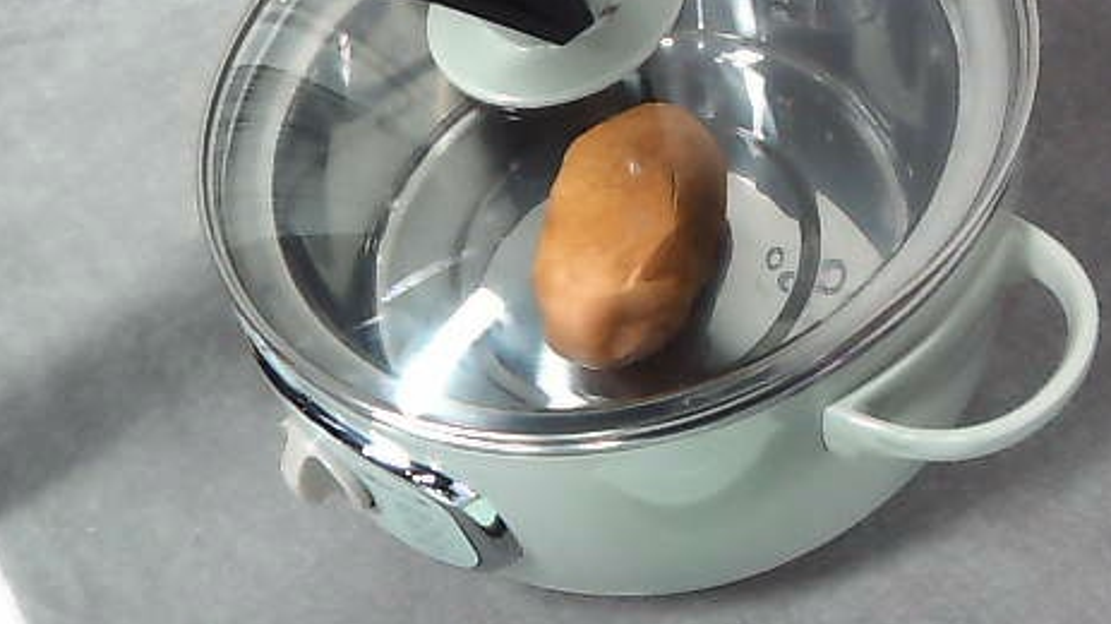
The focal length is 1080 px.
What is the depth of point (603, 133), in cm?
35.5
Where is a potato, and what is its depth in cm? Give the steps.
Location: (632, 234)
Endpoints: (600, 367), (664, 103)
Size in the image = √((664 − 600)² + (367 − 103)²) = 272 px
True size ≈ 8.9 cm
Depth = focal length × true size ÷ size in the image = 1080 × 8.9 ÷ 272 = 35.3 cm
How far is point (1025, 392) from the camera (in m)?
0.38
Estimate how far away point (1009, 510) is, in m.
0.36
